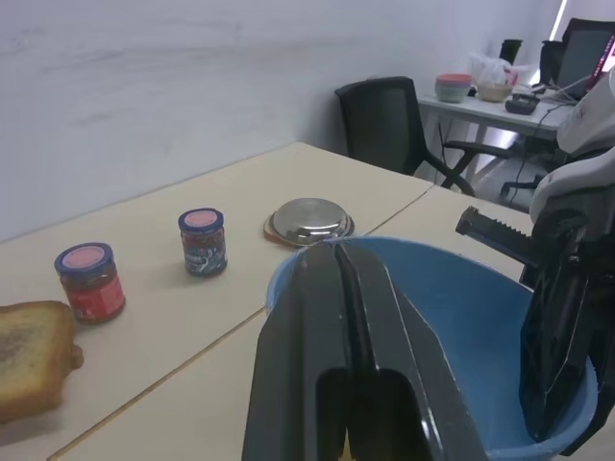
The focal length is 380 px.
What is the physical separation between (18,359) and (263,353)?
34.1 centimetres

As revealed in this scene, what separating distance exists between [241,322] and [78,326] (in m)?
0.17

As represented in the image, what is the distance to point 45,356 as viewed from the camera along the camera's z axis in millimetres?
310

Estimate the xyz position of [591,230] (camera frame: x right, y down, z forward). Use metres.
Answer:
(0.112, -0.001, 0.146)

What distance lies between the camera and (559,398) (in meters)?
0.13

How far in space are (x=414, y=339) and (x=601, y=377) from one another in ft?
0.39

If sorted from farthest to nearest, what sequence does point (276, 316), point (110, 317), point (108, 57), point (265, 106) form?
point (265, 106), point (108, 57), point (110, 317), point (276, 316)

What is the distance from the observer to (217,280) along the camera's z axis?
45.6cm

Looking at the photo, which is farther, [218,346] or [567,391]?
[218,346]

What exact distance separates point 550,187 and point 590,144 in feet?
0.11

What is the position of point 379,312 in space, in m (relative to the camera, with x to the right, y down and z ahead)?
(0.012, 0.014, 0.065)

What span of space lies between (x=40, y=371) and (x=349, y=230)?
400 mm

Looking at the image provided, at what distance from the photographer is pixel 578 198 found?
15.7 centimetres

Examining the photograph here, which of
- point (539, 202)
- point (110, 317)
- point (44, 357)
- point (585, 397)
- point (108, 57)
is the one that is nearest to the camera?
point (585, 397)

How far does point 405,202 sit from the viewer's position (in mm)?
694

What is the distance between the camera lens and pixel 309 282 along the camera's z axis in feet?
0.24

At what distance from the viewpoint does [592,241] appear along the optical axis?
14.6 cm

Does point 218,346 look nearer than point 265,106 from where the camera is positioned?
Yes

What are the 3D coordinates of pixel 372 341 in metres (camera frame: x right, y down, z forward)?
(0.010, 0.017, 0.060)

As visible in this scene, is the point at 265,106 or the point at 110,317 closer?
the point at 110,317

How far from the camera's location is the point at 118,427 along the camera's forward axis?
0.953ft

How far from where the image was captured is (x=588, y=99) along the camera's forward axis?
0.620 ft

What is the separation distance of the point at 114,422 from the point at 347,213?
0.41m
